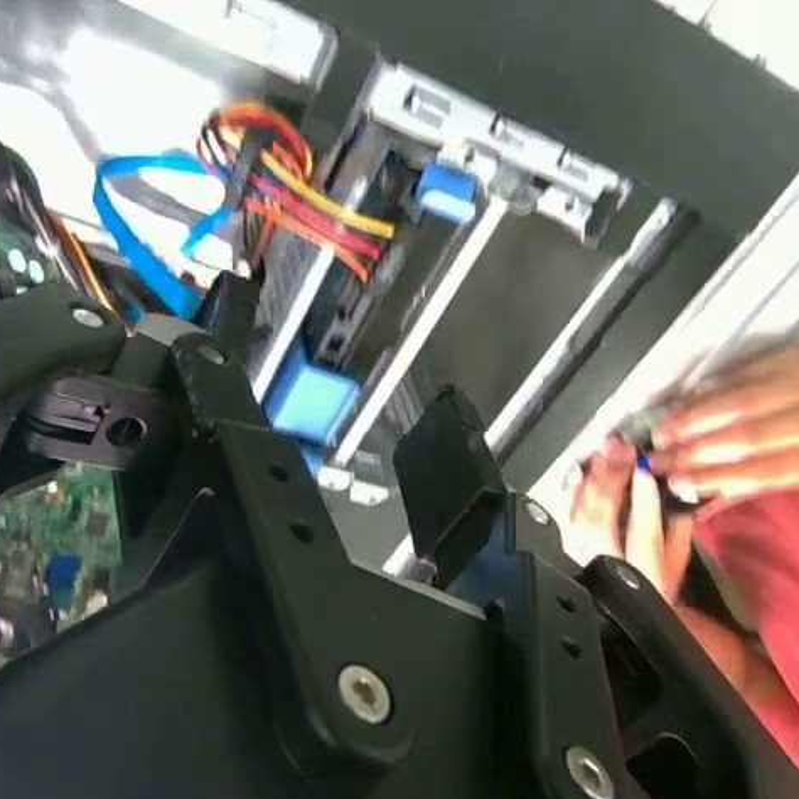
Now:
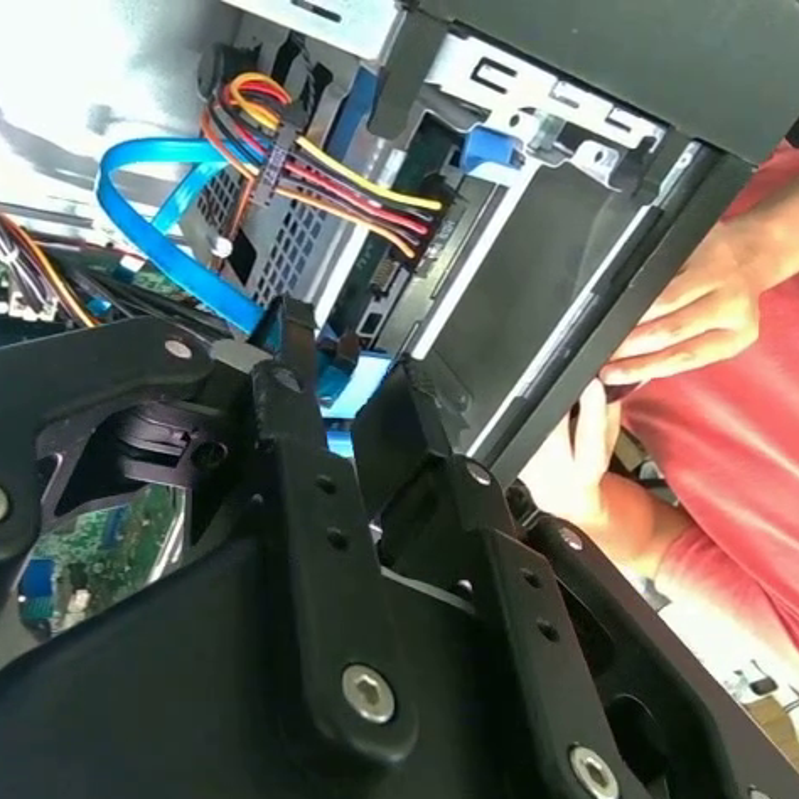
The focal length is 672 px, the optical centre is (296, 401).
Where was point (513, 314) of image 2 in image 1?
[508, 369]
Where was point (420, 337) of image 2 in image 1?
[390, 366]
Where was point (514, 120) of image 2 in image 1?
[469, 157]
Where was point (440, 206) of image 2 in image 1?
[392, 232]
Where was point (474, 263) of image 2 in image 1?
[443, 298]
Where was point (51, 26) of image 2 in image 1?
[136, 71]
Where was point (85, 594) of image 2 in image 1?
[101, 592]
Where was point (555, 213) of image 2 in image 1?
[559, 273]
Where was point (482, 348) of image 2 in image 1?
[481, 402]
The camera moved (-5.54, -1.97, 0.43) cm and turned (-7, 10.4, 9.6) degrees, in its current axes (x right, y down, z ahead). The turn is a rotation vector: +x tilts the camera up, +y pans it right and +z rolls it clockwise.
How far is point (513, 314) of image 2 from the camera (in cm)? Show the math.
In image 1: (508, 369)
Lens distortion: small
Corrected for the turn = (508, 369) rotated by (7, -10.4, -9.6) degrees = (368, 265)
Shift in x = 368 − 513 = -145 px
Pixels from centre = 368 − 296 = 72 px
Depth = (focal length × move right − pixels from centre × move ahead) / shift = (672 × (-5.54) − 72 × 0.43) / (-145) = (-3722.88 − 30.96) / (-145) = -3753.84 / (-145) = 25.9 cm
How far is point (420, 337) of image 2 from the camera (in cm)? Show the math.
In image 1: (390, 366)
Lens distortion: small
Corrected for the turn = (390, 366) rotated by (7, -10.4, -9.6) degrees = (254, 278)
Shift in x = 254 − 420 = -166 px
Pixels from centre = 254 − 296 = -42 px
Depth = (focal length × move right − pixels from centre × move ahead) / shift = (672 × (-5.54) − (-42) × 0.43) / (-166) = (-3722.88 − (-18.06)) / (-166) = -3704.82 / (-166) = 22.3 cm
